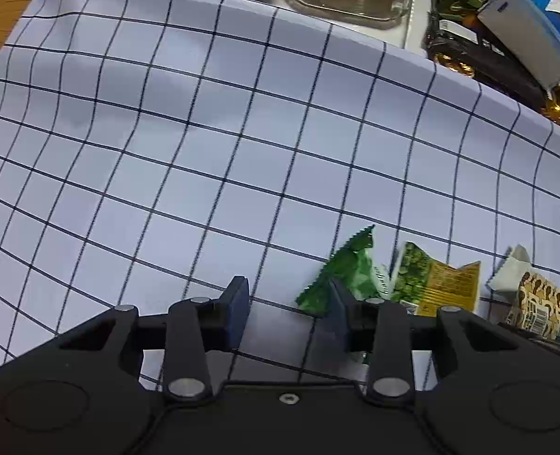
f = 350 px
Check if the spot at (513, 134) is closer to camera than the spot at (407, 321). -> no
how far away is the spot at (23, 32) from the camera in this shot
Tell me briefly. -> Around 8.8 in.
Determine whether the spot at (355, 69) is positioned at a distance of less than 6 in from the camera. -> no
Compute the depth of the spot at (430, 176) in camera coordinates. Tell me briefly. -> It's roughly 9.4 in from the lens.
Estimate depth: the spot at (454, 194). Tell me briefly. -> That's 9.3 in.
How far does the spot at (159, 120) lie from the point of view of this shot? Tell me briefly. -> Looks like 9.5 in.
